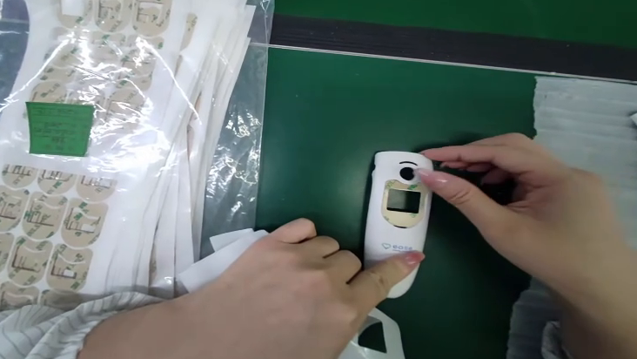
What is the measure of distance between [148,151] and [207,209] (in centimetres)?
7.5

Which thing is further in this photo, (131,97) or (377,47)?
(377,47)

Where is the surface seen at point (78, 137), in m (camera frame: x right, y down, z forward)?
(-0.171, -0.038, 0.166)

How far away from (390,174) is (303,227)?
0.081 m

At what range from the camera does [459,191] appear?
18.9 centimetres

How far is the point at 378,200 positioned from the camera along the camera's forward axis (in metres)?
0.215

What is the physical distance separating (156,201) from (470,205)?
0.206 m

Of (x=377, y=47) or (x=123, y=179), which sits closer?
(x=123, y=179)

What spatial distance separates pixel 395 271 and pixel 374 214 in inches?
1.85

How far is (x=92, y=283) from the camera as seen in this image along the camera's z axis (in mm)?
184

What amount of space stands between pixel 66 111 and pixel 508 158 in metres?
0.298

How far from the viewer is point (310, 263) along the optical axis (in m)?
0.162

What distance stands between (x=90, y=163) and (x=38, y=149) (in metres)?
0.044

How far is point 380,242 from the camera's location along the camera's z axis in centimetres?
21.5

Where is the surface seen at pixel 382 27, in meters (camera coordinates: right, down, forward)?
(0.053, -0.164, 0.207)

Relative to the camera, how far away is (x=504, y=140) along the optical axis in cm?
19.9

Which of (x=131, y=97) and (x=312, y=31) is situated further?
(x=312, y=31)

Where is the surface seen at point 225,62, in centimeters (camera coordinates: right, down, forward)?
(-7.3, -12.2, 18.9)

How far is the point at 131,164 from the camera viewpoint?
17.6 cm

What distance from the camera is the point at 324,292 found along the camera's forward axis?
15.1 centimetres

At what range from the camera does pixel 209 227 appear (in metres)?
0.214
